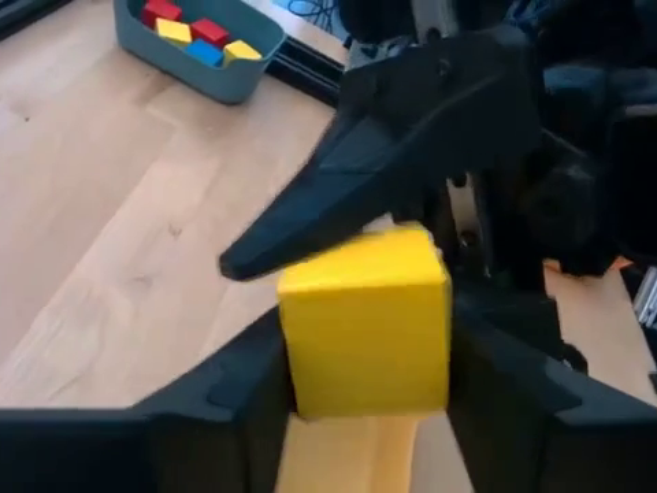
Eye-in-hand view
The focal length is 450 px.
(1) Seen from the camera, in which direction would pushing the yellow block at (366,293) sideways never bring it nearer to the cube at (234,52): right or left?
Solution: right
(2) Would moving the cube at (234,52) rightward in the camera view bring it horizontally closer to the yellow block at (366,293)?
Solution: yes
(3) Suppose the blue block at (201,49) gets nudged to the right in the picture; would it end up more centred?
Solution: yes
(4) When packing items in order from the camera's right side to its left side, would the gripper be packed after the blue block at (201,49)?
Solution: no
(5) A list sorted from nearest to farthest from the camera puts the blue block at (201,49) before the yellow block at (366,293). Is that order wrong or correct?
Solution: wrong
